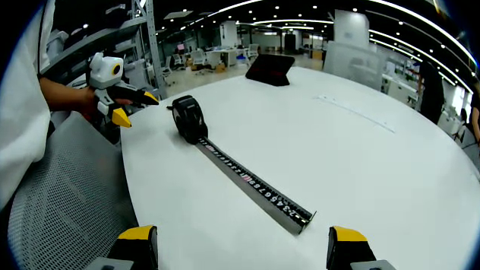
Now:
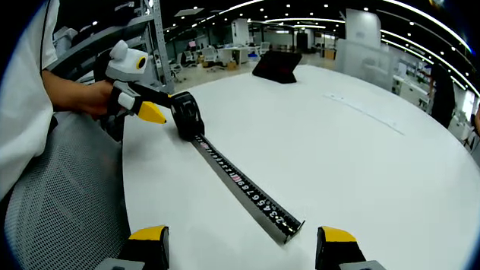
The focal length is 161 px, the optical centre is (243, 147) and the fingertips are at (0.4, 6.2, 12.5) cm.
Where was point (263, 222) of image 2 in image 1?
[277, 216]
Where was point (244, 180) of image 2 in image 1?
[254, 179]
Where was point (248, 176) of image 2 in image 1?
[257, 175]
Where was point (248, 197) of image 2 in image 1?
[261, 194]
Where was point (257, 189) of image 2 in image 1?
[268, 186]
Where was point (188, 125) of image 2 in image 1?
[192, 128]
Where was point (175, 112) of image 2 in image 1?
[178, 116]
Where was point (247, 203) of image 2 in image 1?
[259, 200]
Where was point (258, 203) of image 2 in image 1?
[271, 199]
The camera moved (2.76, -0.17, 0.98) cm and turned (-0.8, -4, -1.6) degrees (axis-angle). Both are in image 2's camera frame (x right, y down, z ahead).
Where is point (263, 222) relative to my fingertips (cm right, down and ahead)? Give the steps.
Match in image 1: (277, 216)
Lens distortion: small
Without the rotation = (277, 216) rotated by (0.8, 4, 1.6) degrees = (287, 216)
Parallax in x = 287 − 263 = 24 px
Pixels from centre = 287 − 243 = 44 px
Depth = (focal length × move right − pixels from centre × move ahead) ÷ parallax = (161 × 2.76 − 44 × 0.98) ÷ 24 = (444.36 − 43.12) ÷ 24 = 401.24 ÷ 24 = 16.7 cm
Right of the camera ≈ 2.3 cm
Down from the camera ≈ 8.4 cm
Offset = (right, down, depth) − fingertips = (2.3, 8.4, 16.7) − (0.4, 6.2, 12.5) = (1.9, 2.2, 4.2) cm
Would closing now pinch that exact spot? no
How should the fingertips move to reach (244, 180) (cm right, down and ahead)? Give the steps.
Match in image 1: (254, 179)
Lens distortion: small
Without the rotation = (254, 179) rotated by (0.8, 4, 1.6) degrees = (264, 177)
Parallax in x = 264 − 244 = 20 px
Pixels from centre = 264 − 243 = 21 px
Depth = (focal length × move right − pixels from centre × move ahead) ÷ parallax = (161 × 2.76 − 21 × 0.98) ÷ 20 = (444.36 − 20.58) ÷ 20 = 423.78 ÷ 20 = 21.2 cm
Right of the camera = (x − centre x) × depth ÷ focal length = (244 − 243) × 21.2 ÷ 161 = 0.1 cm
Down from the camera = (y − centre y) × depth ÷ focal length = (180 − 147) × 21.2 ÷ 161 = 4.3 cm
Offset = (right, down, depth) − fingertips = (0.1, 4.3, 21.2) − (0.4, 6.2, 12.5) = (-0.3, -1.9, 8.7) cm
Would closing now pinch that exact spot? no
